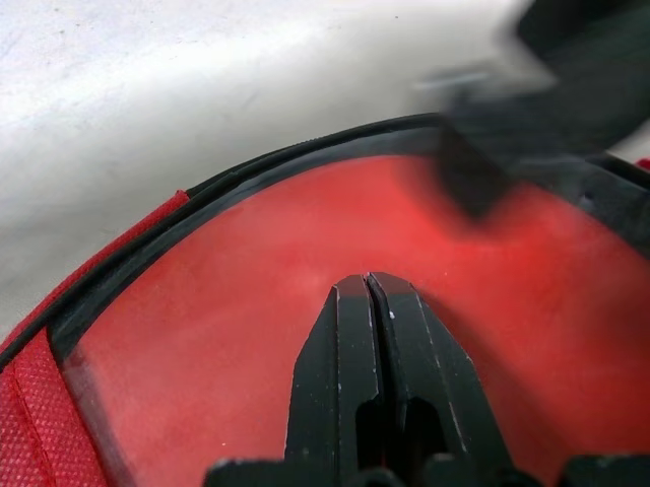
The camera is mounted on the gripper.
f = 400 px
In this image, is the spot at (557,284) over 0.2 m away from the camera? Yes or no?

no

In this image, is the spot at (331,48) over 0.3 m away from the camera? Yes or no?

no

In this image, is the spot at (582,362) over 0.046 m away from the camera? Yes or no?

yes

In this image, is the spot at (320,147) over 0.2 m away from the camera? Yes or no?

no

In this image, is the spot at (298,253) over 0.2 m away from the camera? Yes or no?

no

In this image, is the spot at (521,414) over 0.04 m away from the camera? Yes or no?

yes

